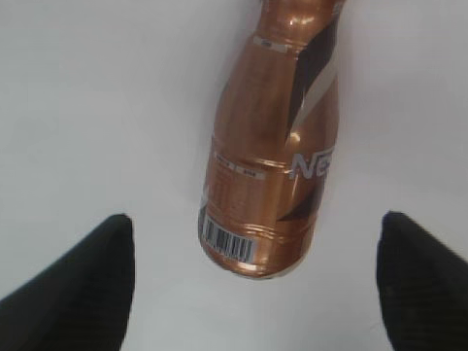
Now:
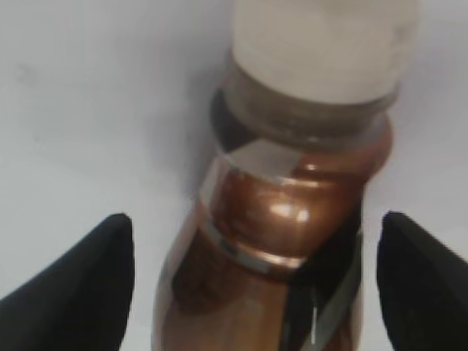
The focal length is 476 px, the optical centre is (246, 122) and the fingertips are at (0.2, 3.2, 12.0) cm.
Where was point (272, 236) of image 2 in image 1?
[289, 30]
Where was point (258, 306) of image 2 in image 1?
[280, 73]
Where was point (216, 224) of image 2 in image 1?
[259, 34]
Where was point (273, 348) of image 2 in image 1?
[287, 99]
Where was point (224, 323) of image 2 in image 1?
[261, 87]
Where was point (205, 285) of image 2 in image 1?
[251, 69]
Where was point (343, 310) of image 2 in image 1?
[326, 87]
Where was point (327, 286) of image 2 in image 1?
[318, 63]
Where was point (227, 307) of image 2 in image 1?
[264, 78]
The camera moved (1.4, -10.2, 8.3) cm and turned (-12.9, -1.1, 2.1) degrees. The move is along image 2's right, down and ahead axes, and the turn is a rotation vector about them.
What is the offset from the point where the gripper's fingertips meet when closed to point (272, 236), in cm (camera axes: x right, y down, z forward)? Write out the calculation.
Same point in image 1: (289, 30)
Lens distortion: small
Corrected for the turn = (289, 30) rotated by (12.9, 1.1, -2.1) degrees = (296, -90)
Shift in y = -90 - 236 = -326 px
Pixels from centre = -90 - 122 = -212 px
Depth = (focal length * move down - pixels from centre * move ahead) / shift = (476 * (-10.2) - (-212) * 8.3) / (-326) = (-4855.2 - (-1759.6)) / (-326) = -3095.6 / (-326) = 9.5 cm
Right of the camera = (x - centre x) * depth / focal length = (272 - 246) * 9.5 / 476 = 0.5 cm
Down from the camera = (y - centre y) * depth / focal length = (236 - 122) * 9.5 / 476 = 2.3 cm
From the fingertips = (right, down, depth) - fingertips = (0.5, 2.3, 9.5) - (0.2, 3.2, 12.0) = (0.3, -0.9, -2.5) cm
Between the fingers? maybe
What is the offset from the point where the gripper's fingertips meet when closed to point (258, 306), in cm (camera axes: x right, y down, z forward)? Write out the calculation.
Same point in image 1: (280, 73)
Lens distortion: small
Corrected for the turn = (280, 73) rotated by (12.9, 1.1, -2.1) degrees = (287, -41)
Shift in y = -41 - 306 = -347 px
Pixels from centre = -41 - 122 = -163 px
Depth = (focal length * move down - pixels from centre * move ahead) / shift = (476 * (-10.2) - (-163) * 8.3) / (-347) = (-4855.2 - (-1352.9)) / (-347) = -3502.3 / (-347) = 10.1 cm
Right of the camera = (x - centre x) * depth / focal length = (258 - 246) * 10.1 / 476 = 0.3 cm
Down from the camera = (y - centre y) * depth / focal length = (306 - 122) * 10.1 / 476 = 3.9 cm
From the fingertips = (right, down, depth) - fingertips = (0.3, 3.9, 10.1) - (0.2, 3.2, 12.0) = (0.1, 0.7, -1.9) cm
Between the fingers? yes
